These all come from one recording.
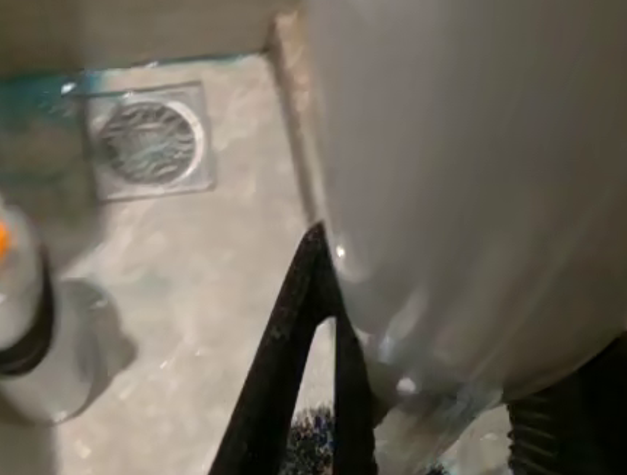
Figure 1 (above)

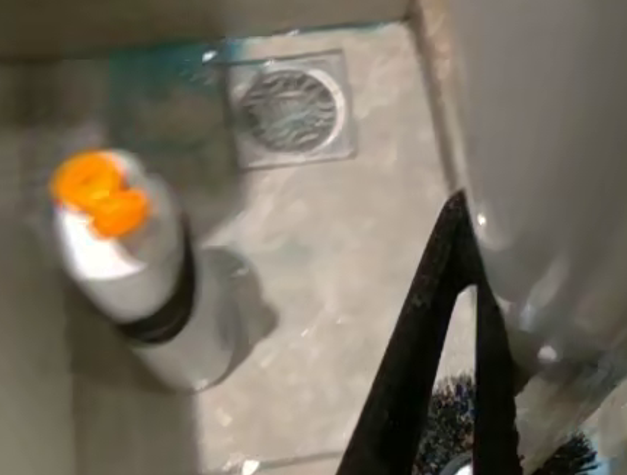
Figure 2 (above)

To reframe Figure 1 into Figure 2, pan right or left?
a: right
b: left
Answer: b
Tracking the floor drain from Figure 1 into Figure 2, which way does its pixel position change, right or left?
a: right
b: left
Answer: a
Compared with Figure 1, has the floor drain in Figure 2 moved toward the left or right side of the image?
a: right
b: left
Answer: a
